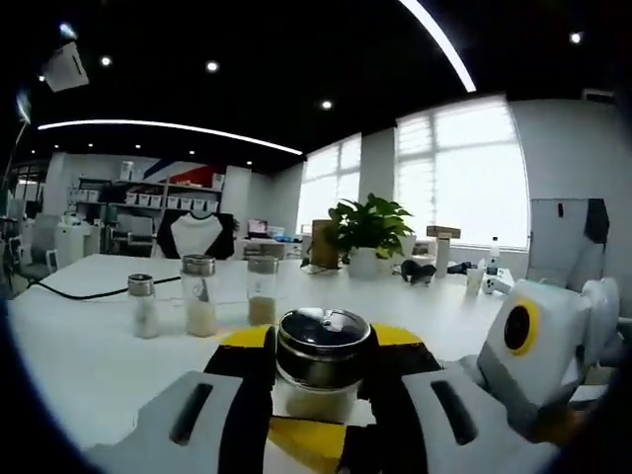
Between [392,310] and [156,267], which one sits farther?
[156,267]

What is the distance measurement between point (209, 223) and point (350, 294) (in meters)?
0.87

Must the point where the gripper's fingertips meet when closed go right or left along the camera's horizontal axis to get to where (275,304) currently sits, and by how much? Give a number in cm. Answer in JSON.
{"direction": "left", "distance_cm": 8.3}

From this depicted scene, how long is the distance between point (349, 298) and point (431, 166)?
91.05 inches

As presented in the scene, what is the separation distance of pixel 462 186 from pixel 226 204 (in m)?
4.75

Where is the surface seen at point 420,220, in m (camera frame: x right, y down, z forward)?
(1.177, -0.176, 2.315)

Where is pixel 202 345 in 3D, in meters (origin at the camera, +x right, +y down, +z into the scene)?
(-0.171, 0.157, 0.230)

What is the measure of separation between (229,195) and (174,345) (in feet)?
16.66

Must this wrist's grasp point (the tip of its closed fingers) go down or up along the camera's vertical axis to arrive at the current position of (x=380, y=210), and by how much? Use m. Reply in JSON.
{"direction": "up", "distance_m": 0.157}

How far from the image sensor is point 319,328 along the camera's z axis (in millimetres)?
85

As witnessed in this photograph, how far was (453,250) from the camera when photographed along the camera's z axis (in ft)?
6.30

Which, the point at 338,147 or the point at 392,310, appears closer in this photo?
the point at 392,310

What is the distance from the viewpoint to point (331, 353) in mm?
72

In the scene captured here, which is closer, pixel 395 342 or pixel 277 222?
pixel 395 342

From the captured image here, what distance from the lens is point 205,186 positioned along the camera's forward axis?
442.5 centimetres

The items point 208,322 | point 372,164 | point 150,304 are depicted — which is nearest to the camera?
point 150,304

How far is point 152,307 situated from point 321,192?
380.7cm

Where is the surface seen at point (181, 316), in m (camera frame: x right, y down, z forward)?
(-0.262, 0.150, 0.297)

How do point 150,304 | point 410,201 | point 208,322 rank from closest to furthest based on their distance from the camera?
1. point 150,304
2. point 208,322
3. point 410,201

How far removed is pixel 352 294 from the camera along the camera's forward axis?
0.59 m

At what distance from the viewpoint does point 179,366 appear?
0.17m

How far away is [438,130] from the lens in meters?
2.08

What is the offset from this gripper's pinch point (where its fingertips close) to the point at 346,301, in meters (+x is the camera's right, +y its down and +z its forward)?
(0.063, 0.123, 0.396)

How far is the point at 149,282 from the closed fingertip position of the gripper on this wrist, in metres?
0.26

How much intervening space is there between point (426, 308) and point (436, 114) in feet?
8.79

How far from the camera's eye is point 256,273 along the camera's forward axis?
0.33 meters

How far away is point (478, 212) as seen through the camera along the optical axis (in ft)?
5.70
